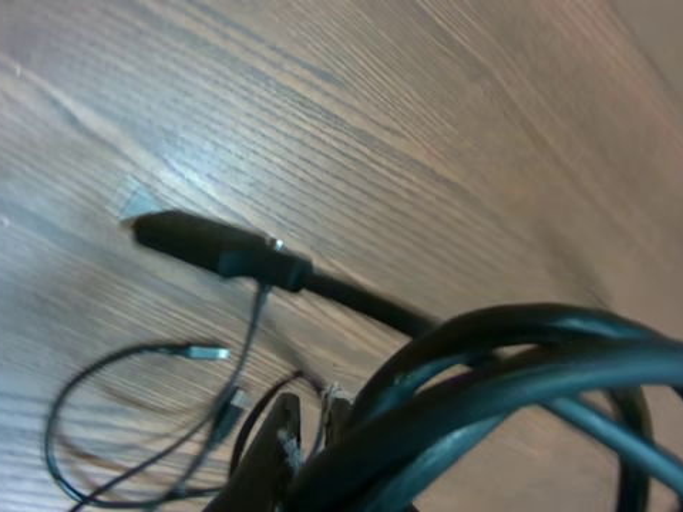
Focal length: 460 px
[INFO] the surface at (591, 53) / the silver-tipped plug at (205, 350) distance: 47.0 centimeters
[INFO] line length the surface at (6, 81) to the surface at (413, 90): 28.5 centimeters
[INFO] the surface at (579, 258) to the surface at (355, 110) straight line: 30.9 centimeters
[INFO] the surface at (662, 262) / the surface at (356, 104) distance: 45.9 centimeters
